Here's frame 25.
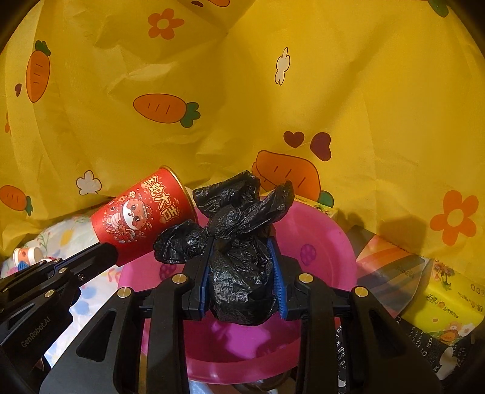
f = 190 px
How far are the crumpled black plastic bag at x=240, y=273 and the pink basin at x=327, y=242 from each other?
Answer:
13.1 centimeters
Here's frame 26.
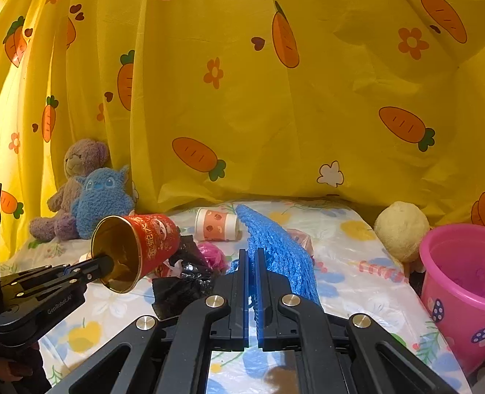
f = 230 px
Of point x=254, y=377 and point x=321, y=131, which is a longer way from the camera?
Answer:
point x=321, y=131
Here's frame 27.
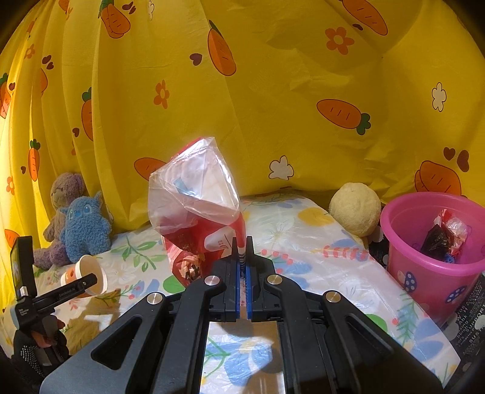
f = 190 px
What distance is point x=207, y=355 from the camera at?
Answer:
16.1 centimeters
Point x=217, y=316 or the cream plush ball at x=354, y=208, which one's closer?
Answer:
point x=217, y=316
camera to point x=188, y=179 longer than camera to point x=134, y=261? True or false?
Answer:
false
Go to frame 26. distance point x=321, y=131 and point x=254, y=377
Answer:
44.7 centimeters
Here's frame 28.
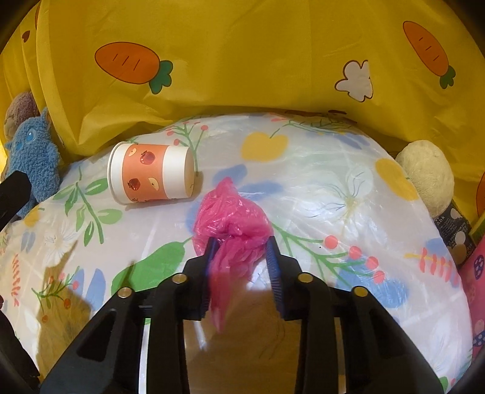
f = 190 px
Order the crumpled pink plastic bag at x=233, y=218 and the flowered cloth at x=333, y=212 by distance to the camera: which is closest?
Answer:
the crumpled pink plastic bag
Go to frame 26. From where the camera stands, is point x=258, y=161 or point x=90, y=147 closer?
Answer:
point x=258, y=161
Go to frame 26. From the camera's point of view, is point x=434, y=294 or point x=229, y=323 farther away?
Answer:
point x=434, y=294
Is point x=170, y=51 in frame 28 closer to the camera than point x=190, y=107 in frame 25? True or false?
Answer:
true
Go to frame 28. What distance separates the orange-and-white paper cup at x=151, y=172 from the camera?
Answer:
15.8 centimeters
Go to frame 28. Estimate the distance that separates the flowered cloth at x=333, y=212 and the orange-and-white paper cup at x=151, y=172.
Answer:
17.2 centimeters
